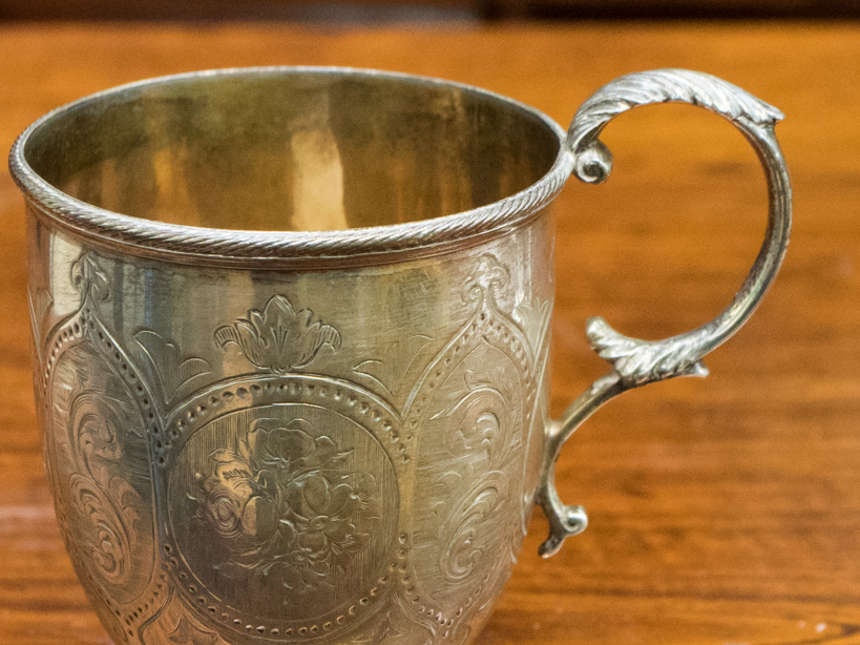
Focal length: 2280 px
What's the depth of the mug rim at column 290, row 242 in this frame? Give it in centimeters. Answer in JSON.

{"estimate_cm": 29}

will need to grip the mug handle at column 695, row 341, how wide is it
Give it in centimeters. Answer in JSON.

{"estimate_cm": 3}

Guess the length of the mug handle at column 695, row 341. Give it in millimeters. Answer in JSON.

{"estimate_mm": 71}

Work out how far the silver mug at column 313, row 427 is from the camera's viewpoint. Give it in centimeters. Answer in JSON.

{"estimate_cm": 30}

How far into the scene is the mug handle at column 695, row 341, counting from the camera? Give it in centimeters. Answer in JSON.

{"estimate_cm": 33}

